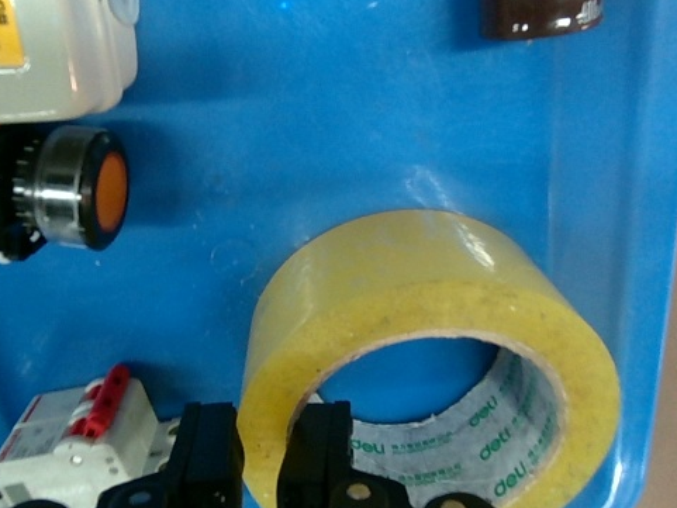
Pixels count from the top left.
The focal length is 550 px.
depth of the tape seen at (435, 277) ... 131 mm
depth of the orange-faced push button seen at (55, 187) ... 138 mm
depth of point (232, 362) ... 206 mm
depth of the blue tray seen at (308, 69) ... 160 mm
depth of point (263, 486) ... 150 mm
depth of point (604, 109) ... 155 mm
